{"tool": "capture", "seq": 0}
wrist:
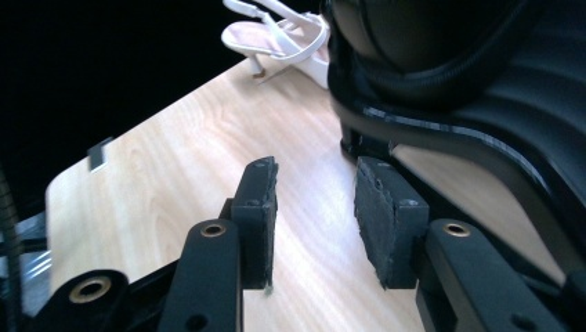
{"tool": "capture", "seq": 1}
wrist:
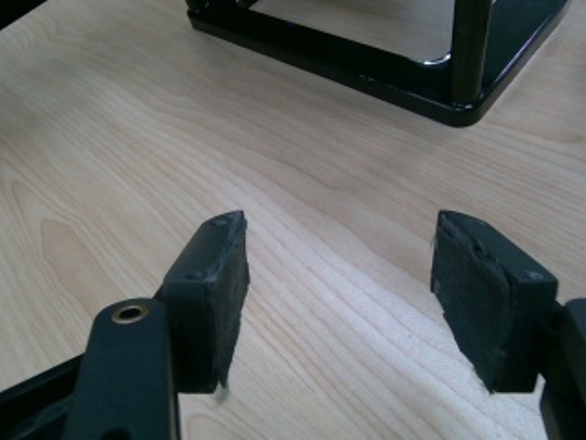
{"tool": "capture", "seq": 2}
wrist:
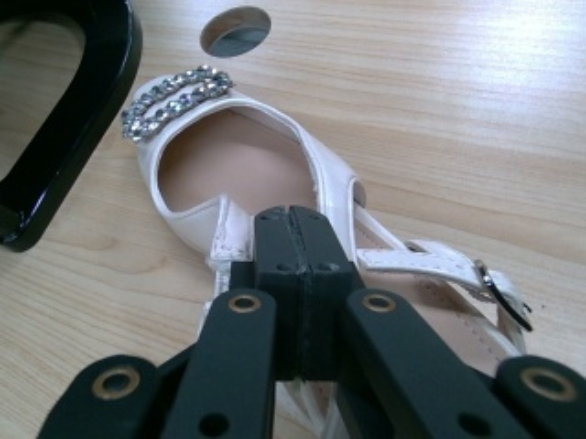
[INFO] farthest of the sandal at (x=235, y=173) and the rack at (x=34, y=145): rack
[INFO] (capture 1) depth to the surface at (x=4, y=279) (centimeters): 24.7
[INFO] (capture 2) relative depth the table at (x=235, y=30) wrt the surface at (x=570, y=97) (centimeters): 7.7
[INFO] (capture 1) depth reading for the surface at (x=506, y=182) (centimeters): 19.4
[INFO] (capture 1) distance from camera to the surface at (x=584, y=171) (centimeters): 18.6
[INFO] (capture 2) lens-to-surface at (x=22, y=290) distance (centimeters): 20.2
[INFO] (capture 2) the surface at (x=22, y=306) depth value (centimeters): 19.7
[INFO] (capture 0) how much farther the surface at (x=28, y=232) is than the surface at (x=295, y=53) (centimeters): 82.8
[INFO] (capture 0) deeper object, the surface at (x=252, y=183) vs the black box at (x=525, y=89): black box at (x=525, y=89)
